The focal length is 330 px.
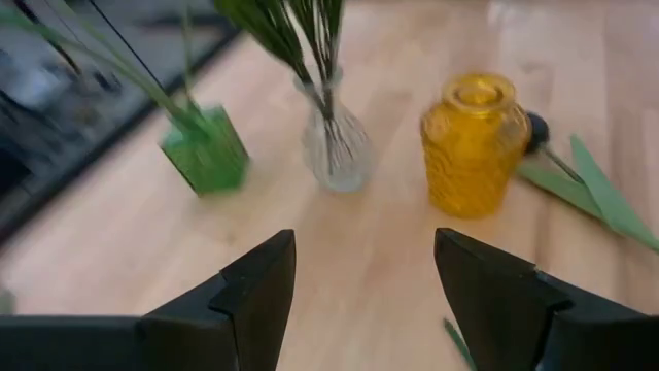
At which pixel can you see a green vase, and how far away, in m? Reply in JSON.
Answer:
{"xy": [211, 155], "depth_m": 0.308}

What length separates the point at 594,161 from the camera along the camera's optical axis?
0.843 feet

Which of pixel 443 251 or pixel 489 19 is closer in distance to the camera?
pixel 443 251

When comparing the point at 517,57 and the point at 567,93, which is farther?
the point at 517,57

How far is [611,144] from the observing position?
29.1 cm

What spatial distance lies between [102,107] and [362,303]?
114.60 inches

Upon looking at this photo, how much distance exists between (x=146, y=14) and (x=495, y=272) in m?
4.434

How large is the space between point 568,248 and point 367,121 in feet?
0.738

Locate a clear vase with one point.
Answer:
(335, 155)

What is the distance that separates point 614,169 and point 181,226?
38.6 cm

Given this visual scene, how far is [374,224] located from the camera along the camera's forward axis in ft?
0.928

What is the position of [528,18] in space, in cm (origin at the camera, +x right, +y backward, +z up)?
(27.3, -45.9, 23.8)

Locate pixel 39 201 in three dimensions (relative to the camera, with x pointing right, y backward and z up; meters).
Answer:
(-0.336, -0.379, -0.014)

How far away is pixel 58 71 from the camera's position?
9.250ft

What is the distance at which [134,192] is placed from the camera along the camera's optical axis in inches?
14.59

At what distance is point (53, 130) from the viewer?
2351 millimetres

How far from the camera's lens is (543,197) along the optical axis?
0.269 m

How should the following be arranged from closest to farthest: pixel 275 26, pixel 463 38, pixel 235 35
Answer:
pixel 275 26 → pixel 463 38 → pixel 235 35

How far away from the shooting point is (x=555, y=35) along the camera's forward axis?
1.372 feet
